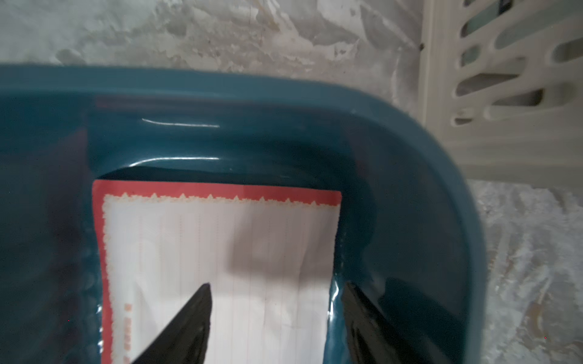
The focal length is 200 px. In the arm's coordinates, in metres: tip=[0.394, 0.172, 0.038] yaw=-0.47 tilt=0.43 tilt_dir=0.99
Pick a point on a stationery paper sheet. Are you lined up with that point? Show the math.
Stationery paper sheet: at (247, 239)
Where the gripper would land: (279, 279)
Offset right in the image ≈ -0.017 m
Offset up in the image ≈ 0.022 m
Image right, in the arm's axes = (cos(yaw), sin(yaw)) = (cos(-0.47), sin(-0.47)) = (0.892, -0.453)
Image up, in the arm's axes = (-sin(yaw), cos(yaw)) = (0.453, 0.892)
Move = offset right × image right + offset up × image up = -0.017 × (0.892, -0.453) + 0.022 × (0.453, 0.892) = (-0.005, 0.027) m
New position = tip + move = (0.394, 0.172) + (-0.005, 0.027) = (0.389, 0.199) m
Distance to move = √((-0.005)² + 0.027²) = 0.027 m
Lined up (within 0.02 m)? 0.027 ≥ 0.02, so no
